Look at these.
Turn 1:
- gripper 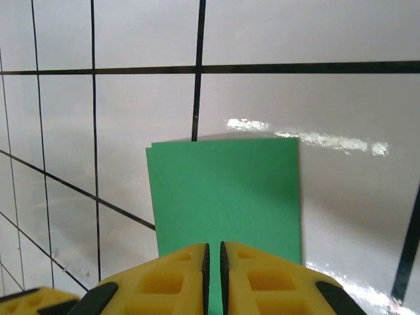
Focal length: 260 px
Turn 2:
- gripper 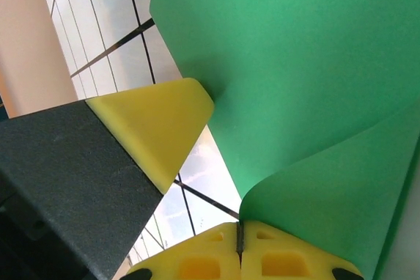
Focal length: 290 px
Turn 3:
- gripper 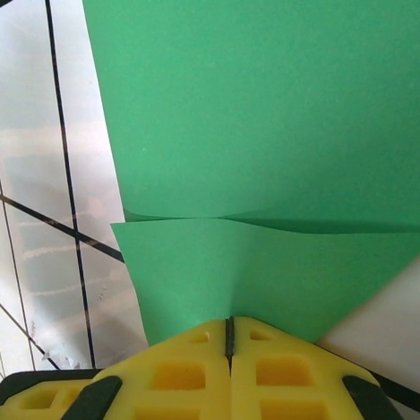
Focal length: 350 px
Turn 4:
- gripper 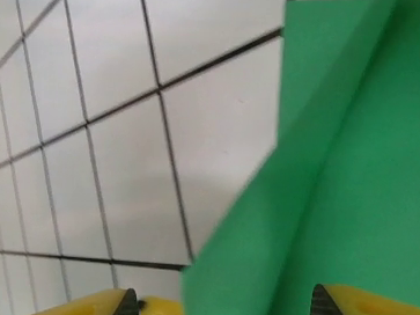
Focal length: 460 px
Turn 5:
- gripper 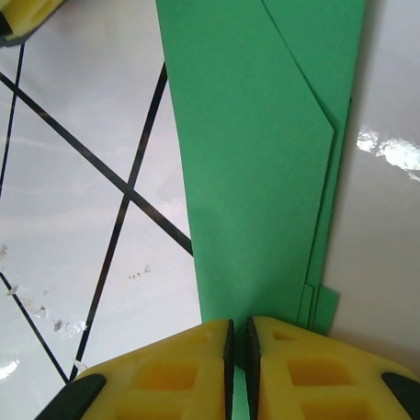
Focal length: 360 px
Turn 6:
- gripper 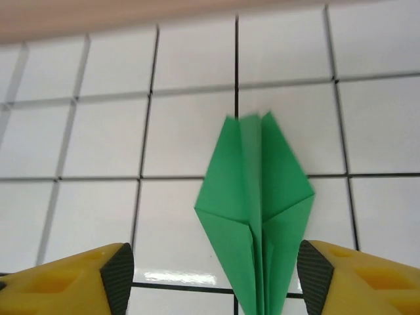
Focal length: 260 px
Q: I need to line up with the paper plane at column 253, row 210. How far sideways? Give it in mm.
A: 34 millimeters to the right
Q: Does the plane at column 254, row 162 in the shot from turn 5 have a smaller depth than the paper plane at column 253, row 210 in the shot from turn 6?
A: yes
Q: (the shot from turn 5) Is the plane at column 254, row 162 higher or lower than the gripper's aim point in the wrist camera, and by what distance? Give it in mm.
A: 42 millimeters up
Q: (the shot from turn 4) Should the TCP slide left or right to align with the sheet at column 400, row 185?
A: right
